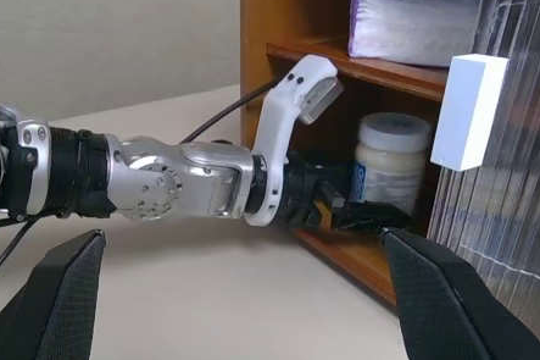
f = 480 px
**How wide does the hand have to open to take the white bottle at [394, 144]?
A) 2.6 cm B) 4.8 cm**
B

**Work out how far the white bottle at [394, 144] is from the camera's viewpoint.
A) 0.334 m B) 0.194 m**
A

